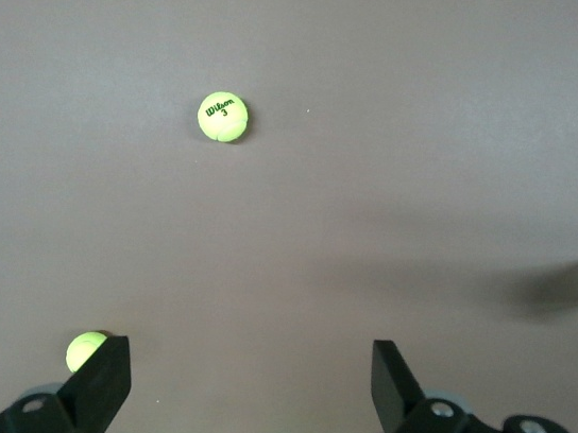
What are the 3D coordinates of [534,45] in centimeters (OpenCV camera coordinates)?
(35.8, -25.0, 59.9)

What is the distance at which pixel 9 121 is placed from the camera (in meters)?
0.610

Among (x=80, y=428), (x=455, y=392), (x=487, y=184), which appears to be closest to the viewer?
(x=80, y=428)

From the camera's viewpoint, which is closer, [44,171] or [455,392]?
[44,171]

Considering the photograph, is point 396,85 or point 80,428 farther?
point 396,85

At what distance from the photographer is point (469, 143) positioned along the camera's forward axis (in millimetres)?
622

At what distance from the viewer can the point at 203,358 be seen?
67.6cm

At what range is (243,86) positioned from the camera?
60.5 centimetres

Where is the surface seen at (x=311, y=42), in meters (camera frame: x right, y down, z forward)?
(0.033, -0.254, 0.595)

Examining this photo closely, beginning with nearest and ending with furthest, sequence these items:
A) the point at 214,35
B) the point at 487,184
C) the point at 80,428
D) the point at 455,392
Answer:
the point at 80,428 → the point at 214,35 → the point at 487,184 → the point at 455,392

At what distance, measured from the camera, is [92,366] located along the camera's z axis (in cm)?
12.6

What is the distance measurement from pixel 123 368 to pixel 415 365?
61.8 centimetres

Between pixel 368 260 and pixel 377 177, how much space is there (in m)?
0.130

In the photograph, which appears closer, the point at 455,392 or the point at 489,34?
the point at 489,34

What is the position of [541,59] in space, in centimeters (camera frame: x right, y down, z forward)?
(36.9, -22.9, 60.3)

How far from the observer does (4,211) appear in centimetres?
63.3

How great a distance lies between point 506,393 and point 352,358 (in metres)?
0.262

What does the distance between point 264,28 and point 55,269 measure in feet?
1.631

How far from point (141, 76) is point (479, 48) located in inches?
19.64

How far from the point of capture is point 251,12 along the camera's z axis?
1.926 ft

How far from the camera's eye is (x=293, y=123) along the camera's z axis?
0.615 metres

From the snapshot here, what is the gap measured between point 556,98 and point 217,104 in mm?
497

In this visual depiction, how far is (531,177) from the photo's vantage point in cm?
63.1
